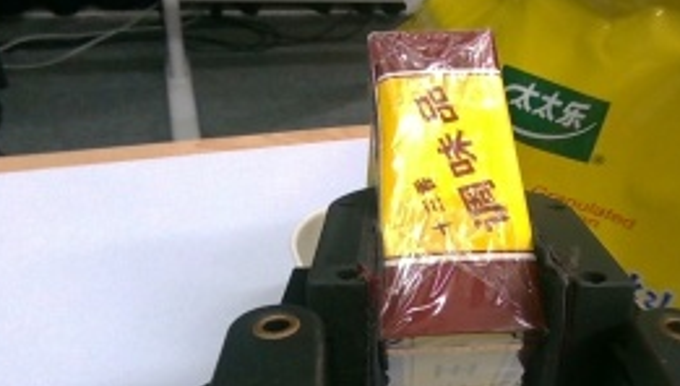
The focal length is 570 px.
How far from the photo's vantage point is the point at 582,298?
7.1cm

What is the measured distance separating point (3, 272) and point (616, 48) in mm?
320

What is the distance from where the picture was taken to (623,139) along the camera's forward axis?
0.14 metres

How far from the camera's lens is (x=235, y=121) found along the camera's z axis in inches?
64.24

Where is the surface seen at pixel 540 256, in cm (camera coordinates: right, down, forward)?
(3.0, 1.0, 8.2)

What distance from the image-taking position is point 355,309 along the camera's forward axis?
0.08 meters

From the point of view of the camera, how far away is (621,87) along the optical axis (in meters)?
0.14

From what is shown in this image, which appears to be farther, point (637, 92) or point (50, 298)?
point (50, 298)

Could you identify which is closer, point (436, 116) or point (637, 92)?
point (436, 116)

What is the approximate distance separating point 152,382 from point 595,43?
241 millimetres

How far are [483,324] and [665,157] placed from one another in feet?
0.30

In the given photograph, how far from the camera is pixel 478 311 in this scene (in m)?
0.08

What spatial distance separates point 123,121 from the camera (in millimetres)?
1583

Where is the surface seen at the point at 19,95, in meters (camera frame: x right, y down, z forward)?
(-0.865, -0.263, 1.635)

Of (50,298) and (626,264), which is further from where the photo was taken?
(50,298)

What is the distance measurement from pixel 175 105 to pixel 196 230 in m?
1.32

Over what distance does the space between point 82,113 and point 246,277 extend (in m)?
1.44

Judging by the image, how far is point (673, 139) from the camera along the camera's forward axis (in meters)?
0.14

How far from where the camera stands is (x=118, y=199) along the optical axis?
0.38 metres

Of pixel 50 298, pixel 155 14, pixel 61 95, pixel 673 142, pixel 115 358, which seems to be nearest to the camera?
pixel 673 142

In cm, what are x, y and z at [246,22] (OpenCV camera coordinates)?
(-33.3, -61.7, 212.7)

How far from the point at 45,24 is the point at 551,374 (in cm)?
219.5

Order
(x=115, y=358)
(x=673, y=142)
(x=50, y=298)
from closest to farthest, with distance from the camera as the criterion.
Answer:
1. (x=673, y=142)
2. (x=115, y=358)
3. (x=50, y=298)
